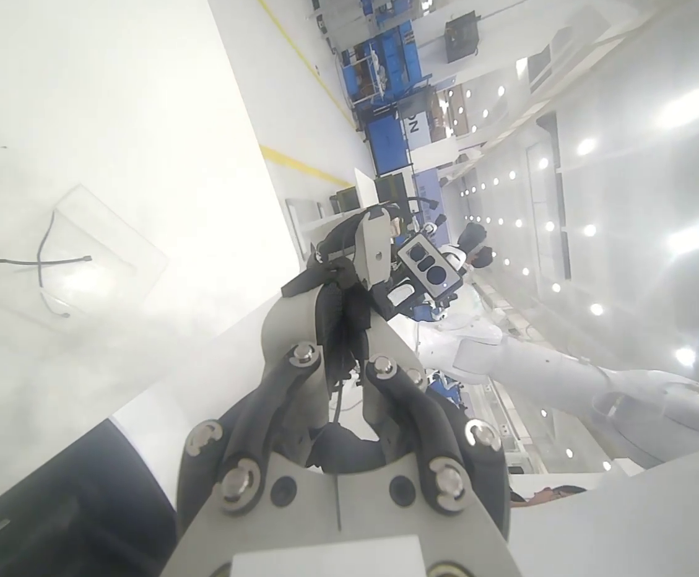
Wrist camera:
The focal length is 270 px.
* **camera depth of the spot at pixel [223, 57]:** 54.1 cm
* **the spot at pixel [675, 227] ↔ the spot at pixel [500, 192] distance:** 303.4 cm
* **the spot at pixel [500, 192] range from camera:** 616.2 cm
* **the spot at pixel [675, 227] z-depth:** 358.0 cm
* **the spot at pixel [38, 287] distance from viewpoint:** 22.3 cm
